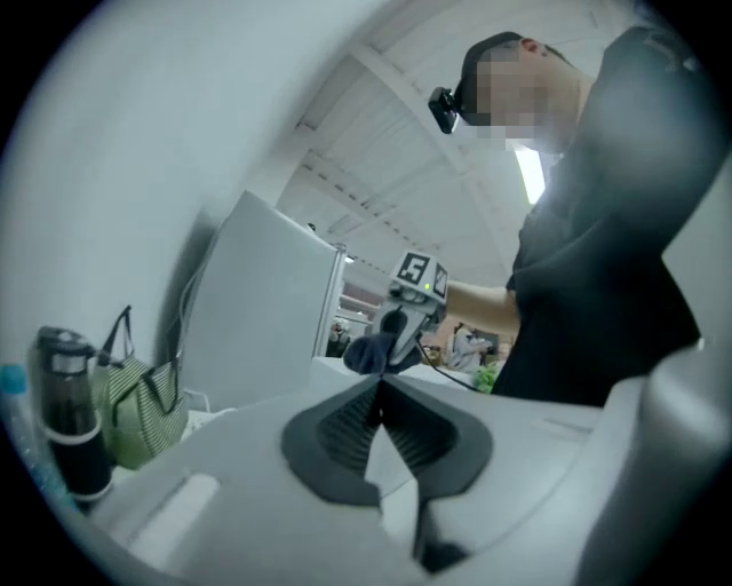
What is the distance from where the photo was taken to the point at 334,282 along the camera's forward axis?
80.6 centimetres

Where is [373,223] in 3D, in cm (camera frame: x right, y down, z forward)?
(2.7, -103.4, 253.2)

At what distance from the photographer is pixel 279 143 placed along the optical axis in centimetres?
105.0

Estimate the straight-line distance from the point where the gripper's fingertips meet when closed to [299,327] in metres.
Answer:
0.643

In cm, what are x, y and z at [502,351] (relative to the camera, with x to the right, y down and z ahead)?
(330.8, 153.0, 363.8)

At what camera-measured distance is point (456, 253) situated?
10.403 feet

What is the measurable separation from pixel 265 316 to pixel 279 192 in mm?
1090

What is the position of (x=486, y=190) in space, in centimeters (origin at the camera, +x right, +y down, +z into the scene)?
(136.6, -120.3, 166.5)

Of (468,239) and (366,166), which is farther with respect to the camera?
(468,239)

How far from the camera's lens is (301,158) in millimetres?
1264

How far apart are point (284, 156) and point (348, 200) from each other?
119.5 centimetres

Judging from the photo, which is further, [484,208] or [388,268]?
[388,268]

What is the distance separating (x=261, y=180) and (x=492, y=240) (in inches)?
127.69

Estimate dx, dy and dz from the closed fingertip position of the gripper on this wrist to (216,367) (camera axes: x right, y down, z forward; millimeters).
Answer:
(-495, 188, 301)

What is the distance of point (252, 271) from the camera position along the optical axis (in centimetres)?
53.3

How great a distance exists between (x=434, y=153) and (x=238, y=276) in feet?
6.492

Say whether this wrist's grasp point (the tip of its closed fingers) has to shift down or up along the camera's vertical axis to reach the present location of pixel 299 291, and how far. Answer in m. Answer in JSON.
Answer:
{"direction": "up", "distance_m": 0.054}

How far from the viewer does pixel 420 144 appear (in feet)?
4.508

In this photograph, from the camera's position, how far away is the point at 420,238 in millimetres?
2962

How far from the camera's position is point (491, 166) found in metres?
1.358

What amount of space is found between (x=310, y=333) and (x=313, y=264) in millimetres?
299

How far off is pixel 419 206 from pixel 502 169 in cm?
114.7

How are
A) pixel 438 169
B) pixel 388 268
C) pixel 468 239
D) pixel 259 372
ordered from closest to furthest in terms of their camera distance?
pixel 259 372
pixel 438 169
pixel 468 239
pixel 388 268

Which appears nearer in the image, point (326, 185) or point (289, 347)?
point (289, 347)

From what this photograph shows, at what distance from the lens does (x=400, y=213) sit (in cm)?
244.3

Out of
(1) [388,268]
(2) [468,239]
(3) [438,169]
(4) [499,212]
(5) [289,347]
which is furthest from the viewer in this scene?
(1) [388,268]

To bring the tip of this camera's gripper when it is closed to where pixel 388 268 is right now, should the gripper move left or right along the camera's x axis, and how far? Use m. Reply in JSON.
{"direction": "right", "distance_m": 0.427}
